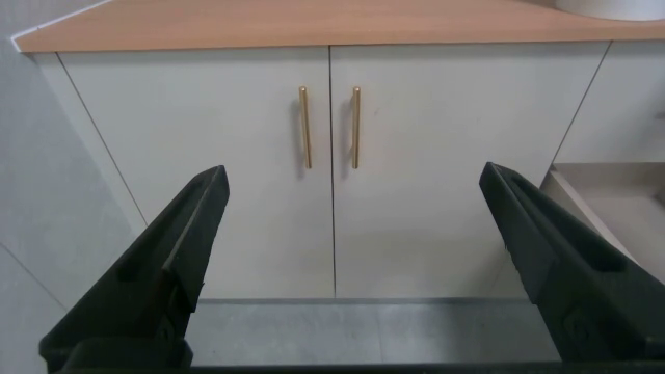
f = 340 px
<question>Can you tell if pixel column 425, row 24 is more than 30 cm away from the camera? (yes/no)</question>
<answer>Yes.</answer>
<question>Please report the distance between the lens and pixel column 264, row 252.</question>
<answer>That's 78.8 cm.</answer>
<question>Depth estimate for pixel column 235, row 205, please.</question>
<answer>Around 68.7 cm.</answer>
